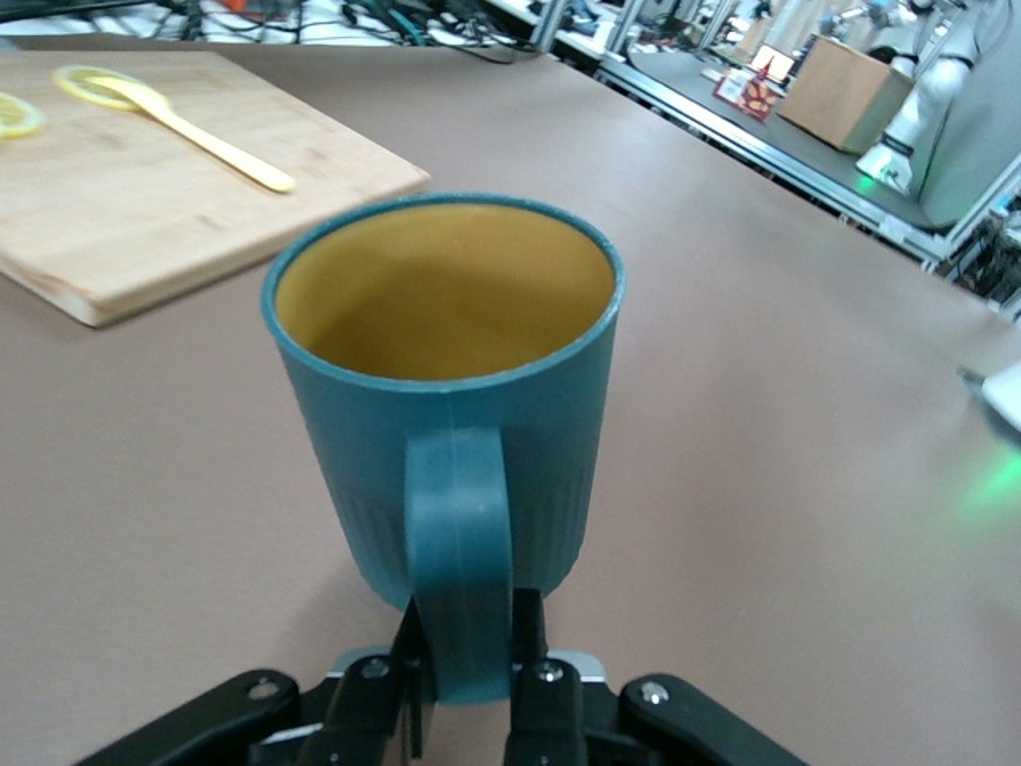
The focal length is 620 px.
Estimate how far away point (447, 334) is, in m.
0.18
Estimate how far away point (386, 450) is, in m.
0.12
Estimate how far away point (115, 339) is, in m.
0.29
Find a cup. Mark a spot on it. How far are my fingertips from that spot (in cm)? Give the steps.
Where the fingertips would meet: at (476, 623), depth ≈ 16.4 cm
Cup: at (441, 323), depth ≈ 17.4 cm
Forward = object depth - fingertip depth = 17.4 - 16.4 = 1.0 cm
Right of the fingertips ≈ -1.0 cm
Down from the fingertips ≈ -8.1 cm
Total distance = √(forward² + right² + down²) = √(1.0² + (-1.0)² + (-8.1)²) = 8.2 cm
